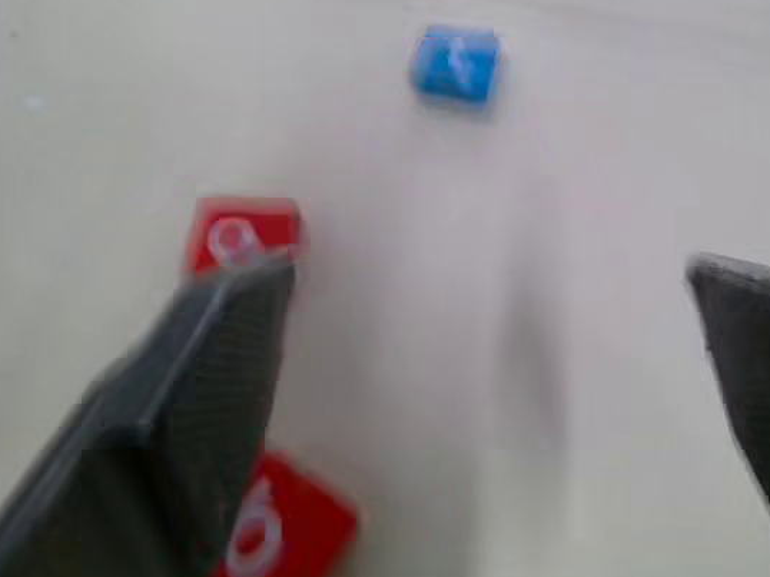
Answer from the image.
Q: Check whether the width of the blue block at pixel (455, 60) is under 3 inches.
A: Yep
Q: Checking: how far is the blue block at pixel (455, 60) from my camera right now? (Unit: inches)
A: About 8.2 inches
